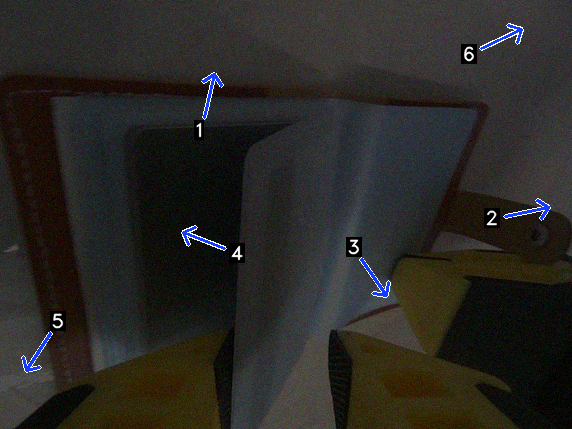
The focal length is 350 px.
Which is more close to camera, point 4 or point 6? point 4
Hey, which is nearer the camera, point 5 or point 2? point 5
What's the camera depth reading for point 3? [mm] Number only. 167
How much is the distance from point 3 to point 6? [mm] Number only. 125
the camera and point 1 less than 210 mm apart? yes
